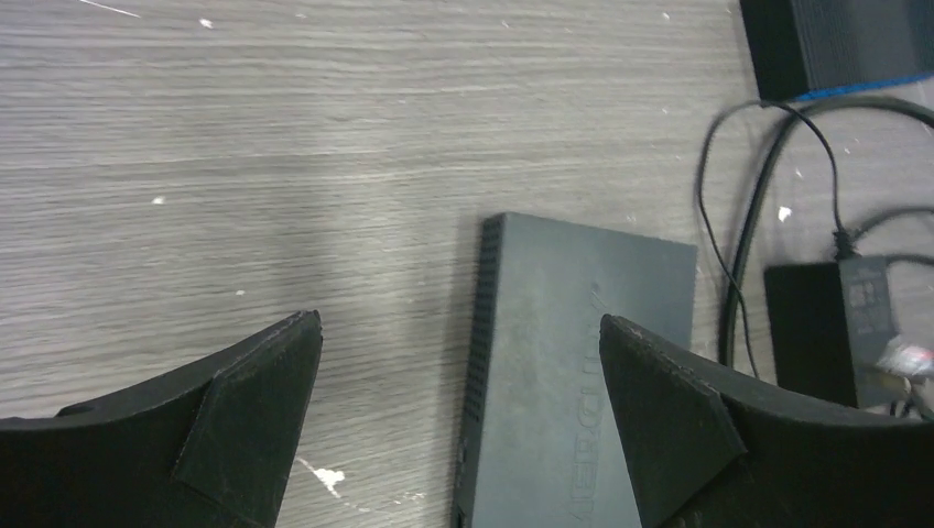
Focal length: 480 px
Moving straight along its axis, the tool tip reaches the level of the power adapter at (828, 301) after 0.05 m.
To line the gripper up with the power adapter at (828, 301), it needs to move 0.18 m right.
